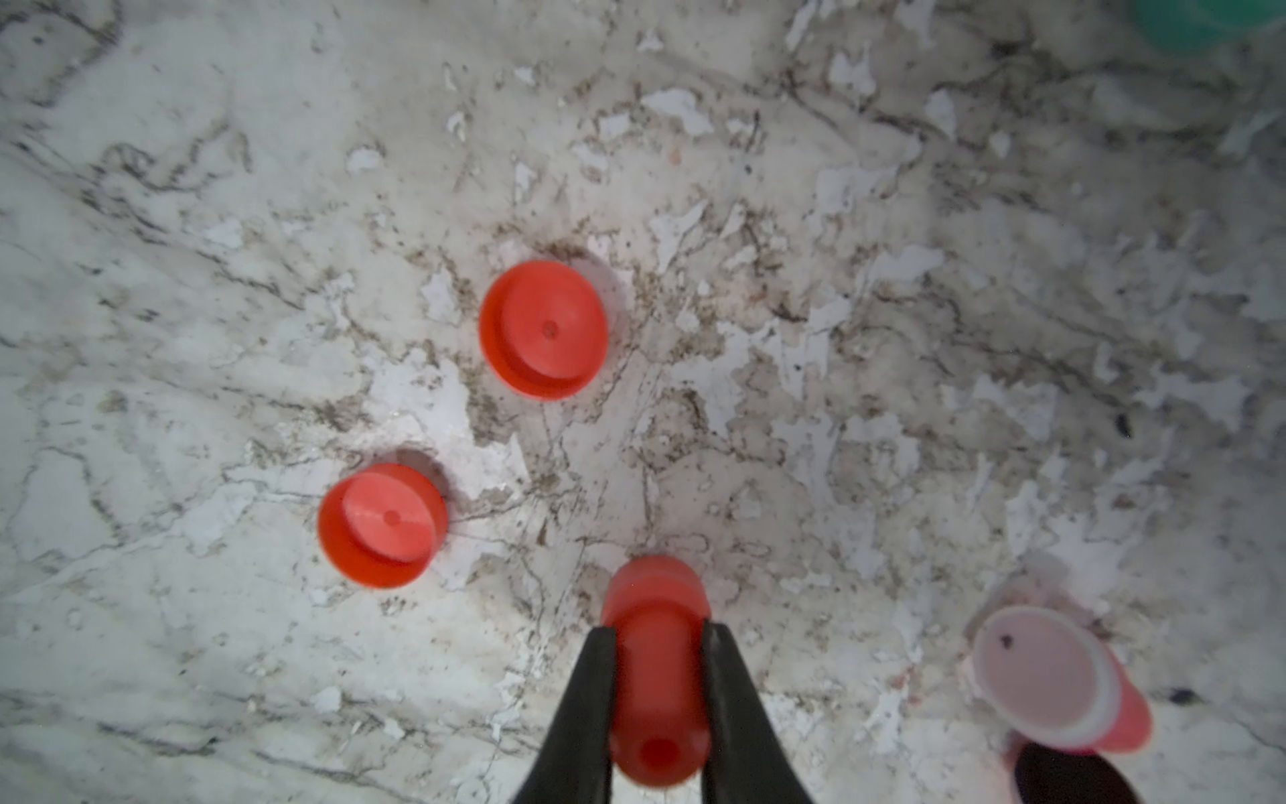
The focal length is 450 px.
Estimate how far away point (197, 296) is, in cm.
9.7
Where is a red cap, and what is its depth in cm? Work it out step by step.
Location: (542, 322)
Edge pixels: (479, 330), (607, 330)
Span in the image = 607 - 479 = 128 px
True span ≈ 2.6 cm
Depth = focal length · true span / span in the image = 450 · 2.6 / 128 = 9.1 cm
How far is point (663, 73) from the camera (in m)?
0.089
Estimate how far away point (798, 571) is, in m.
0.112
